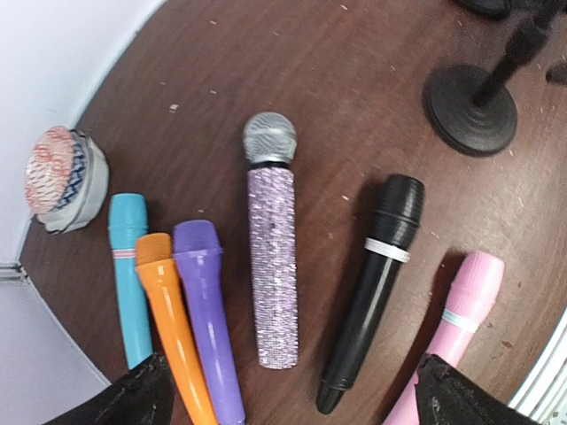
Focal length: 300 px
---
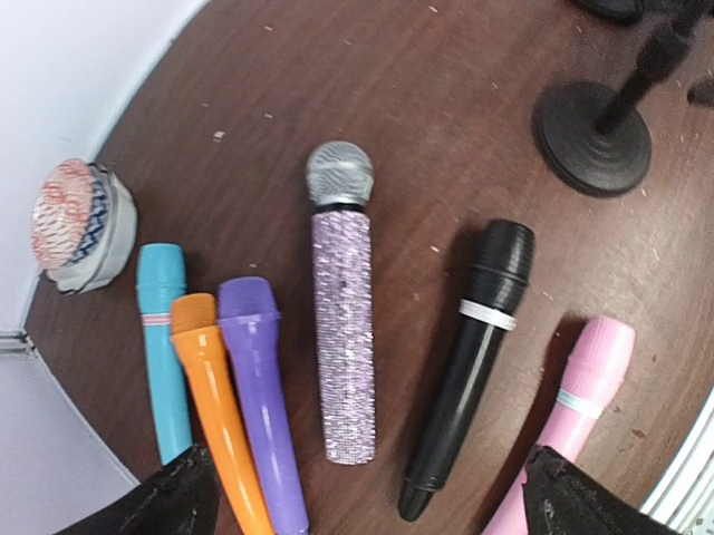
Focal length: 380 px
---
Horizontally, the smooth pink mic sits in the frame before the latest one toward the right.
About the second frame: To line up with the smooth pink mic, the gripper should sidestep right.
